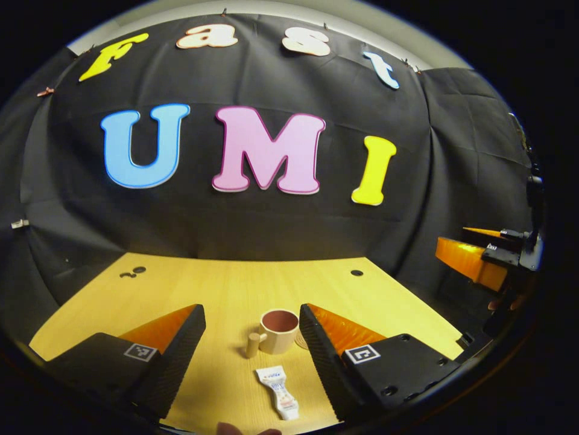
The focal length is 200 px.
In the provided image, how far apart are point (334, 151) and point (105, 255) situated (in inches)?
39.19

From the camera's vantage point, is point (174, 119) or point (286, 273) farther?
point (286, 273)

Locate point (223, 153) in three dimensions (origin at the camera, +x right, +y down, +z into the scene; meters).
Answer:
(-0.194, -0.226, 0.535)

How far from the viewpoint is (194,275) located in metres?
0.57

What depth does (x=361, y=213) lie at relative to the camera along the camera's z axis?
74.5 centimetres

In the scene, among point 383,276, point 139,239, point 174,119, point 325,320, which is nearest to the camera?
point 325,320

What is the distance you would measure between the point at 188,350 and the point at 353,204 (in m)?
0.73

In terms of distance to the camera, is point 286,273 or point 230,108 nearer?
point 230,108

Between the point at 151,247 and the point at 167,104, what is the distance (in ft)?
1.91

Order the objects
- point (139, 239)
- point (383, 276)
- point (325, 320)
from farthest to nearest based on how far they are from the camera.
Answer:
point (383, 276), point (139, 239), point (325, 320)

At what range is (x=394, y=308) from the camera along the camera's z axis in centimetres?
49.8

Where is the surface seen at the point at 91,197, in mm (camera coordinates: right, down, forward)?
(-695, -93, 410)

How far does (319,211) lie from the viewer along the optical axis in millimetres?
698

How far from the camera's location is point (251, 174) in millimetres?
588

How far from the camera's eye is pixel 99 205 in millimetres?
435

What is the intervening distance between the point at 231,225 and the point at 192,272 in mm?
237

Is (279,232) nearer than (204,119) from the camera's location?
No

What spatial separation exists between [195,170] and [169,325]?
552 millimetres

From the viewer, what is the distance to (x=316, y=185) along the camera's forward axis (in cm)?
65.5

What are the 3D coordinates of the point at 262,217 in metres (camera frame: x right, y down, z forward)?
(-0.092, -0.001, 0.660)

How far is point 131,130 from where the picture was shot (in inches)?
15.62

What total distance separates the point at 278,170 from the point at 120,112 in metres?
0.60

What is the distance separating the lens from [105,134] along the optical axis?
358 millimetres
